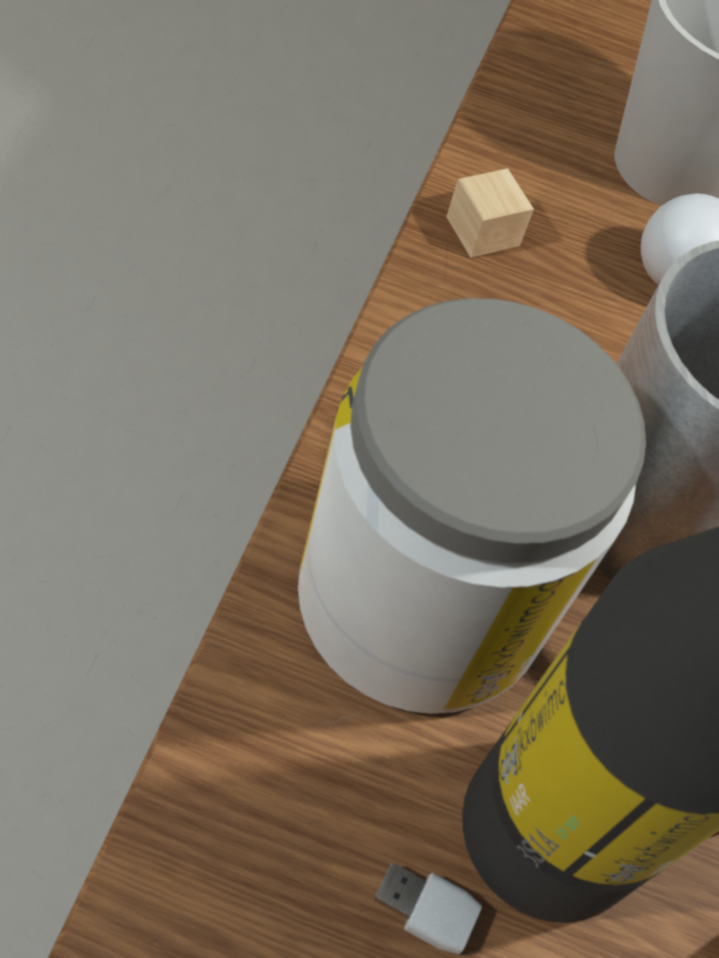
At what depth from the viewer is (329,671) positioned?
1.372 ft

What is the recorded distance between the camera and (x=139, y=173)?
4.505ft

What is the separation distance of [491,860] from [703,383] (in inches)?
7.80

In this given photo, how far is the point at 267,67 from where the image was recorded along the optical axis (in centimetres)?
149.5

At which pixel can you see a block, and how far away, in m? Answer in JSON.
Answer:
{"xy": [489, 212], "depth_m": 0.509}

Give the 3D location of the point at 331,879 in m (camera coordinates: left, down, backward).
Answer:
(0.009, 0.124, -0.382)

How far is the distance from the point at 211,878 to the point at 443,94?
50.89 inches

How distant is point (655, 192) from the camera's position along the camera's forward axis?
556mm

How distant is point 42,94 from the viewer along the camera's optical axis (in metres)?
1.414

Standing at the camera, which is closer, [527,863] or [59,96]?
[527,863]

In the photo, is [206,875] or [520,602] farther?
[206,875]

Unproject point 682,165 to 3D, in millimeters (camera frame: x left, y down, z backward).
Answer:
(-140, -136, -536)

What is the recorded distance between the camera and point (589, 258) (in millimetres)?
538

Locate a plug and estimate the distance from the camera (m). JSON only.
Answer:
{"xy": [430, 907], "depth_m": 0.373}

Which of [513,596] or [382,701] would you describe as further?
[382,701]

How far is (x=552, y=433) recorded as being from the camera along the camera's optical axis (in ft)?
1.101

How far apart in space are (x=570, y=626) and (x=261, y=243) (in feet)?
3.192

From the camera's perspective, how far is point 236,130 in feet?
4.695

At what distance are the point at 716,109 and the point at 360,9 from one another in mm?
1173
